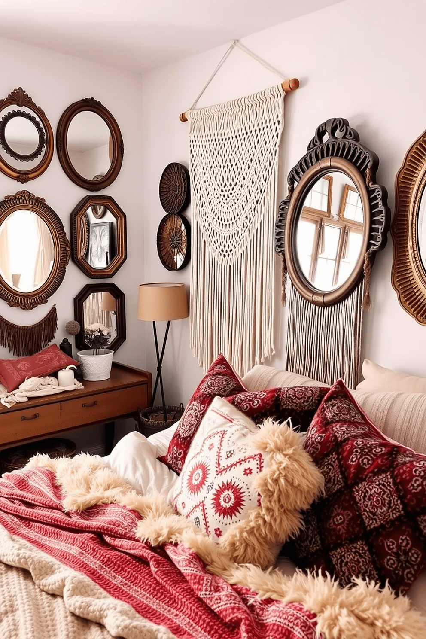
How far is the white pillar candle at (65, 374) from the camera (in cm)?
305.9
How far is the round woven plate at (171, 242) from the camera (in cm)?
345.7
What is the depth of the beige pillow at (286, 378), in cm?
209.8
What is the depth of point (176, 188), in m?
3.398
